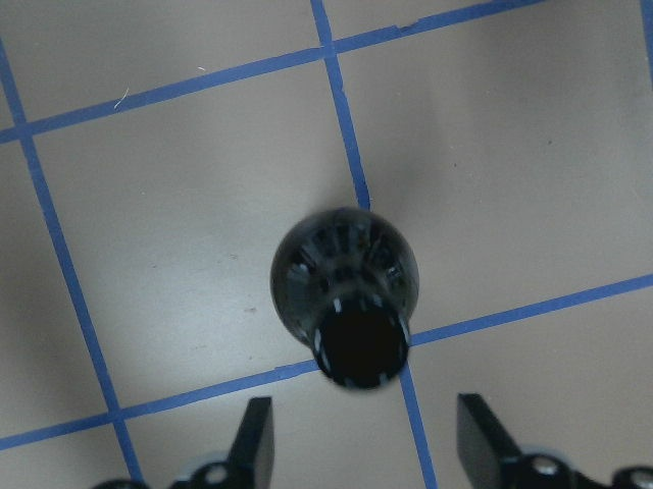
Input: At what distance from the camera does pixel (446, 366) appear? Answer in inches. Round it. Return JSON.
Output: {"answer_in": 16}
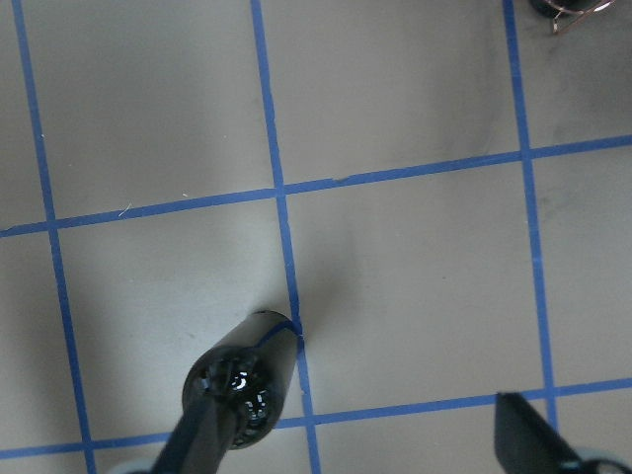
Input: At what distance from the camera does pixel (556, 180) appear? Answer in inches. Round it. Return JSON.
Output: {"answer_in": 18}
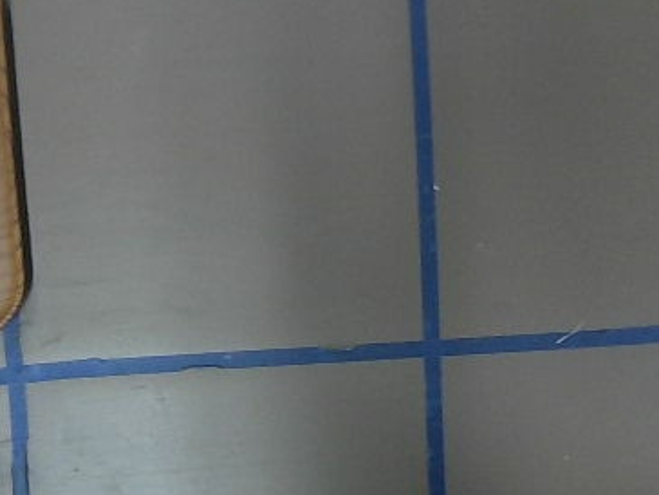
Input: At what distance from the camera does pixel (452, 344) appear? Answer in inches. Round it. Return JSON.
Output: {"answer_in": 20}
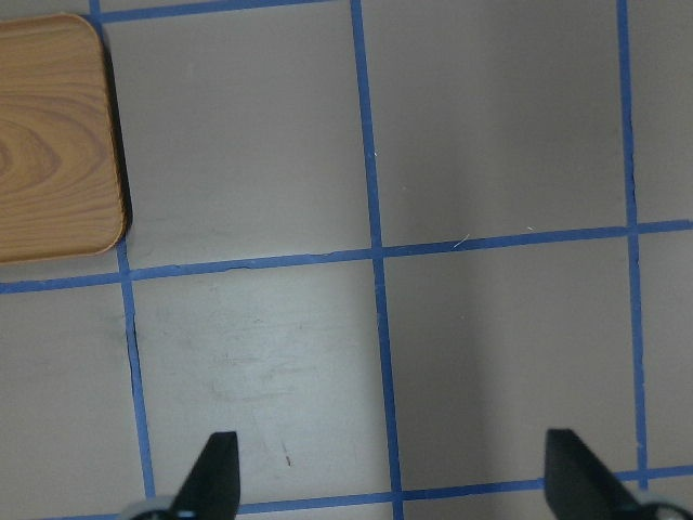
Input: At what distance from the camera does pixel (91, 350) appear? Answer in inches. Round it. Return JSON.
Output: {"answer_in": 19}
